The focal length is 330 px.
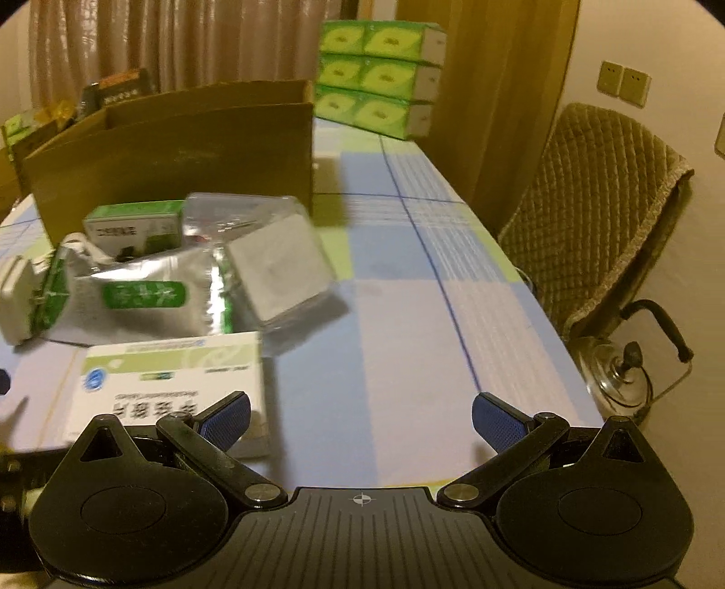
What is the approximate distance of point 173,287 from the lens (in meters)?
0.205

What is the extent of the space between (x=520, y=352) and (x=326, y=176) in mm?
346

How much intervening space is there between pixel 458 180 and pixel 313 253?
0.815m

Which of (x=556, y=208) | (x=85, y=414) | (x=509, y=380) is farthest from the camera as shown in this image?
(x=556, y=208)

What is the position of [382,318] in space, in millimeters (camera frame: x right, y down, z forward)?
(15, 3, 253)

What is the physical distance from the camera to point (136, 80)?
483 mm

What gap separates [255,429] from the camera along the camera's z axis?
0.509 ft

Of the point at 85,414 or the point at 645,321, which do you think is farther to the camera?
the point at 645,321

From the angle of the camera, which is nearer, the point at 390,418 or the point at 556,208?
the point at 390,418

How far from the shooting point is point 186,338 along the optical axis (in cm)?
18.8

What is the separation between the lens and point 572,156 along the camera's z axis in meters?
0.640

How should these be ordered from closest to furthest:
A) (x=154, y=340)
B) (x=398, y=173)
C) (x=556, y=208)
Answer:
(x=154, y=340) → (x=398, y=173) → (x=556, y=208)

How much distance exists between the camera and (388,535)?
0.154 feet

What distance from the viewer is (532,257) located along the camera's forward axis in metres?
0.830

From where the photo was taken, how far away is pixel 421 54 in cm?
47.9

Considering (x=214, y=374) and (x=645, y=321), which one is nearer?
(x=214, y=374)

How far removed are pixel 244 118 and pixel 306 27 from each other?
1.342 metres

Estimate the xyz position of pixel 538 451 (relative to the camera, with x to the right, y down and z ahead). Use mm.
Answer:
(43, 33, 69)

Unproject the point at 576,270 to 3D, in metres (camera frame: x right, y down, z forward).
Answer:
(0.491, -0.103, 0.667)

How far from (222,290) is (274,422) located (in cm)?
9.5

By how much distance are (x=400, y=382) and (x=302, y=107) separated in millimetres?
235

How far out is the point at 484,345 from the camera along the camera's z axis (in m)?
0.241

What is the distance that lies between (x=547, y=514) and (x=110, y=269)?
0.266m
